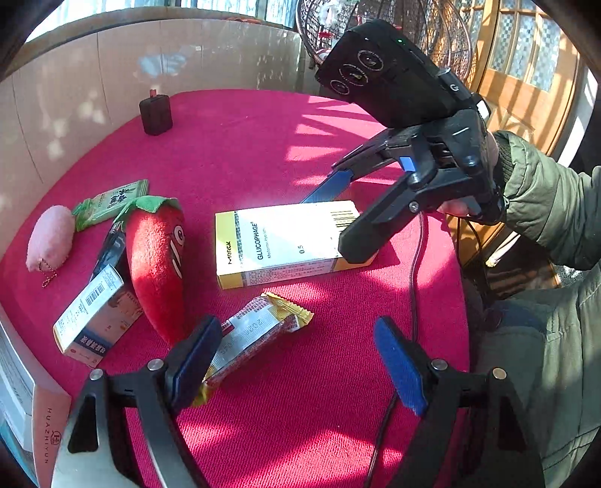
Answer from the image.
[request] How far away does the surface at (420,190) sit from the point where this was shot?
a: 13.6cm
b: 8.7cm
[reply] b
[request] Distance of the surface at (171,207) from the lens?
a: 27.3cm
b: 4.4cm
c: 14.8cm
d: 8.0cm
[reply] c
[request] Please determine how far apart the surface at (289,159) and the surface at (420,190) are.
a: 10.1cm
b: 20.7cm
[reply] b
